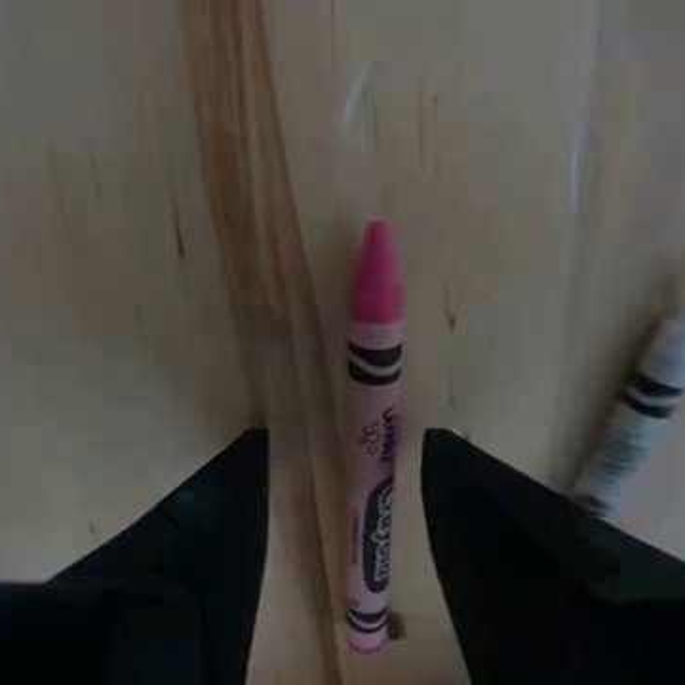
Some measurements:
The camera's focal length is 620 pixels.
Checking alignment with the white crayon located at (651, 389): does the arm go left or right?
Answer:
The white crayon located at (651, 389)? right.
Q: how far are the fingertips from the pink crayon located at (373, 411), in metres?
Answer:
Looks like 0.010 m.
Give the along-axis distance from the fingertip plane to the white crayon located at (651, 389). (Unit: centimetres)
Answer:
The white crayon located at (651, 389) is 0.6 cm ahead.
